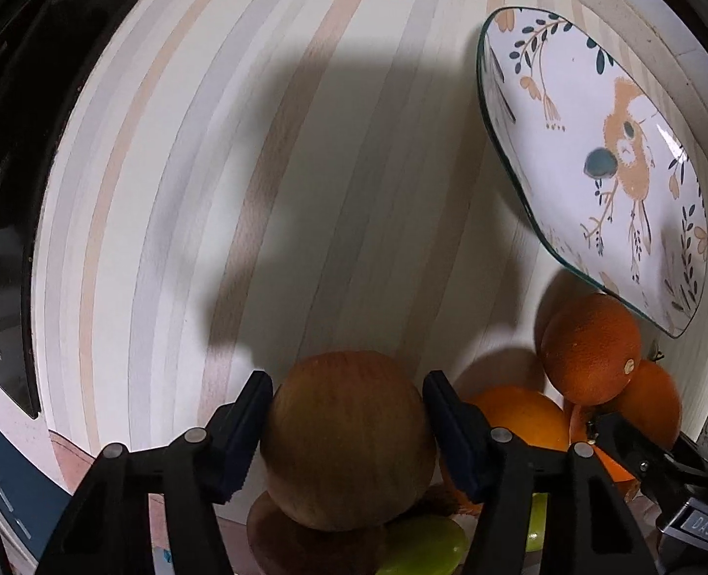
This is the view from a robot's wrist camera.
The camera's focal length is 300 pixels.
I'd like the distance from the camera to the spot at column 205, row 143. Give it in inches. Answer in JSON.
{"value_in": 3.3}
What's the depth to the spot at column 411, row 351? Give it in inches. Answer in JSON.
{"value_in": 4.0}
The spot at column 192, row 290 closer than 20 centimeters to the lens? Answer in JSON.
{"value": true}
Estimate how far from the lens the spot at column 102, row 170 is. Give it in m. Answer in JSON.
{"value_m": 0.080}
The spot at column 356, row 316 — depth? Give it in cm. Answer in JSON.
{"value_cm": 9.7}
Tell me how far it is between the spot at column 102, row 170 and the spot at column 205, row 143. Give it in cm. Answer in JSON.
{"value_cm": 4.8}
